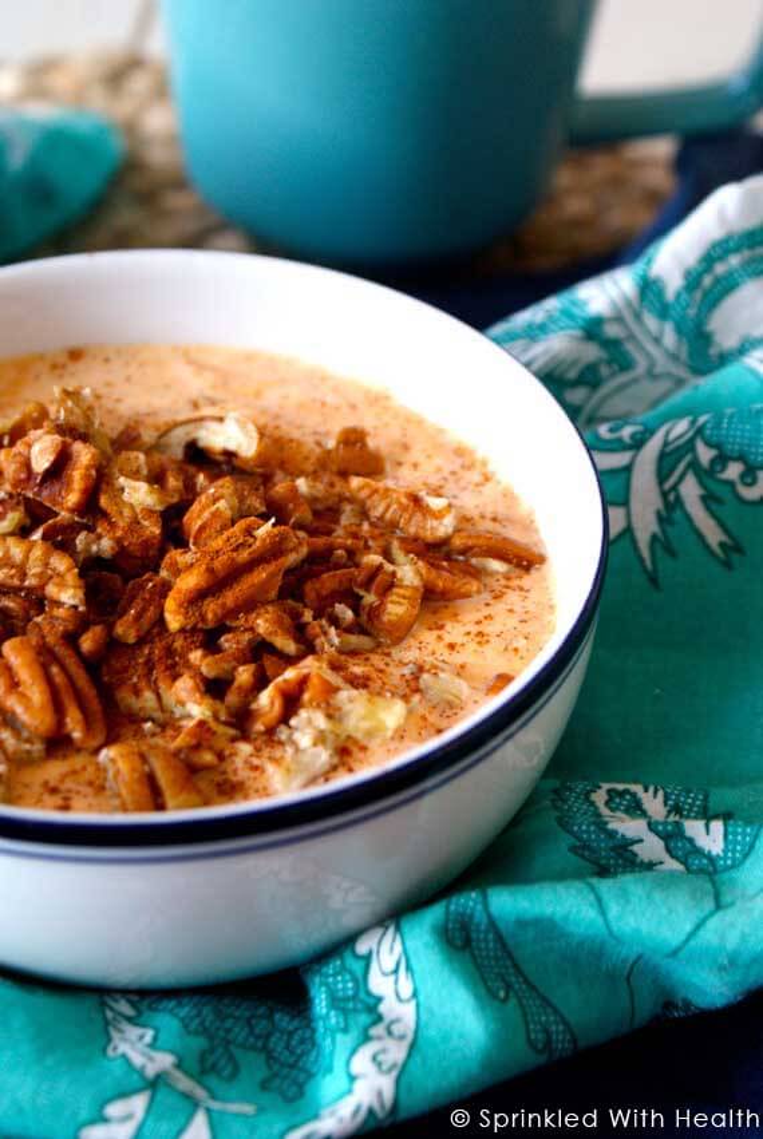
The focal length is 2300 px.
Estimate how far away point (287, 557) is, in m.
0.386
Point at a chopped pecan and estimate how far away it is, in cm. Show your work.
Pixel: (233, 574)
Endpoints: (166, 621), (295, 532)
Apparent size = √((295 − 166)² + (621 − 532)²) = 157 px
Real size ≈ 2.6 cm
Distance = focal length × real size / apparent size = 2300 × 2.6 / 157 = 38.1 cm
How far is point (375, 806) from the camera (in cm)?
33.4
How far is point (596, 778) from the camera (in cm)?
39.9
